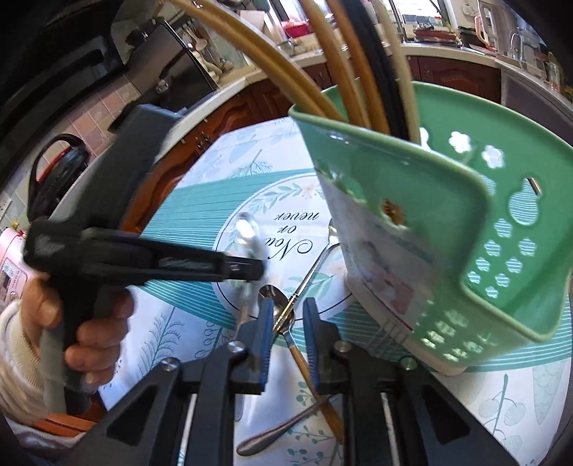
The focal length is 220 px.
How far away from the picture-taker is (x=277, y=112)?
82.1 cm

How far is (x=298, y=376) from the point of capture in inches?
5.55

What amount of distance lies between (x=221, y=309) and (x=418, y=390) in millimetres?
188

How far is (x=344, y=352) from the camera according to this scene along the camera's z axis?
0.076 meters

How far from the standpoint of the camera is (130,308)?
10.5 cm

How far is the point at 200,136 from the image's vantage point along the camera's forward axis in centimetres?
54.9

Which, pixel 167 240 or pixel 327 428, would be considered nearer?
pixel 327 428

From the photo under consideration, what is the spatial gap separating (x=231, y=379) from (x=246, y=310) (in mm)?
129

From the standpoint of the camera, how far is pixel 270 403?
13.5 cm

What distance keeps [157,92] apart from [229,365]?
0.808 m

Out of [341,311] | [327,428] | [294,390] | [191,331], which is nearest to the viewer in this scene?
[327,428]

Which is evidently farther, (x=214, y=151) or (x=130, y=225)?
(x=214, y=151)

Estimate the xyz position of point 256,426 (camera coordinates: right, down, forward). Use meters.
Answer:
(-0.024, 0.138, 0.125)

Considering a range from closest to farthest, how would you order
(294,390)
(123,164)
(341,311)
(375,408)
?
(375,408), (123,164), (294,390), (341,311)

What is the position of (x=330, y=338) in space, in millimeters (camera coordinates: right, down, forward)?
(19, 40, 89)

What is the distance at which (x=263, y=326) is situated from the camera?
0.097 meters

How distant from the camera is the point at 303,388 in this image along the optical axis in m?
0.135

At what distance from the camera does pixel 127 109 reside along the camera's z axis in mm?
498

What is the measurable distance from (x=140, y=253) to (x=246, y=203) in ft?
0.666

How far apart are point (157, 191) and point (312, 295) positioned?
46.0 cm

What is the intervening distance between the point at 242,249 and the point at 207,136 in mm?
510

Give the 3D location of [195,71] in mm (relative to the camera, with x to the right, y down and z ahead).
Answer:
(-353, -671, 579)

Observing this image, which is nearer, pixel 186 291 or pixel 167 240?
pixel 186 291
